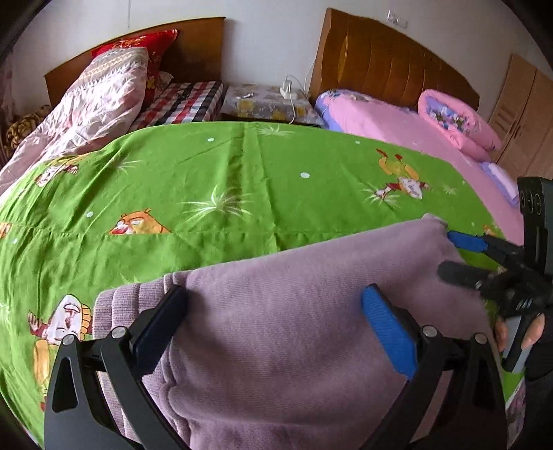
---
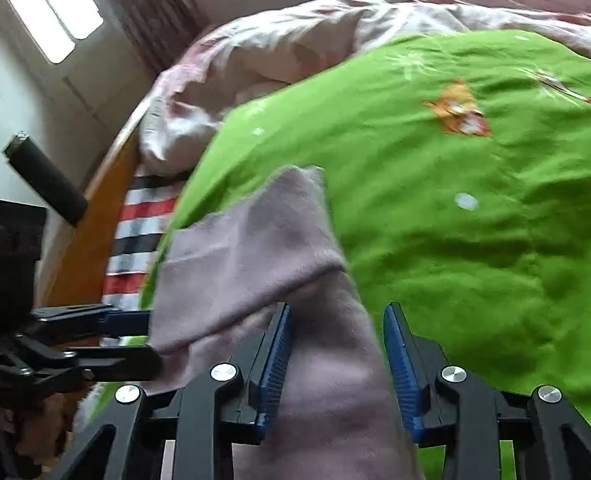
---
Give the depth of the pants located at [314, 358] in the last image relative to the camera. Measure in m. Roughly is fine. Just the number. 0.14
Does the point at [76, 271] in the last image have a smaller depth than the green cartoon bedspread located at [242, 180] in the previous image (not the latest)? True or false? false
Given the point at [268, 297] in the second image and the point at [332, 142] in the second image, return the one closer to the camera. point at [268, 297] in the second image
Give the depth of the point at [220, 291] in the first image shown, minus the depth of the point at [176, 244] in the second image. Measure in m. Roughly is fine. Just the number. -0.13
